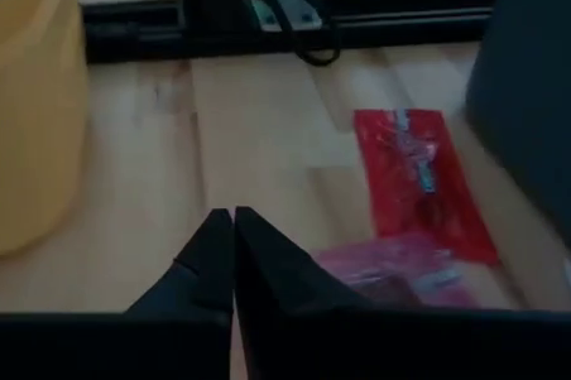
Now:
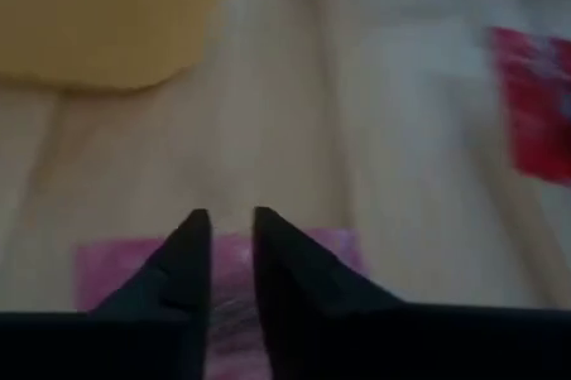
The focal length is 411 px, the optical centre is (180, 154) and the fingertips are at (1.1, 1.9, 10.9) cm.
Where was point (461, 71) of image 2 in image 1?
[326, 159]
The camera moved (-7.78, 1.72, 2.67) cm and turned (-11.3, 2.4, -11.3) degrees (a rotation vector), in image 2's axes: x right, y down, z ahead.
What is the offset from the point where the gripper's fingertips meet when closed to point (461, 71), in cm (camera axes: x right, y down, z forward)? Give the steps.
Same point in image 1: (326, 159)
Lens distortion: small
Corrected for the turn = (326, 159) rotated by (11.3, -2.4, 11.3) degrees = (313, 105)
Parallax in x = 313 - 461 = -148 px
Pixels from centre = 313 - 180 = 133 px
Depth = (focal length · move right - pixels from centre · move ahead) / parallax = (411 · (-7.78) - 133 · 2.67) / (-148) = (-3197.58 - 355.11) / (-148) = -3552.69 / (-148) = 24.0 cm
Right of the camera ≈ 16.6 cm
Down from the camera ≈ -4.9 cm
Offset = (right, down, depth) - fingertips = (16.6, -4.9, 24.0) - (1.1, 1.9, 10.9) = (15.5, -6.8, 13.1) cm
Between the fingers? no
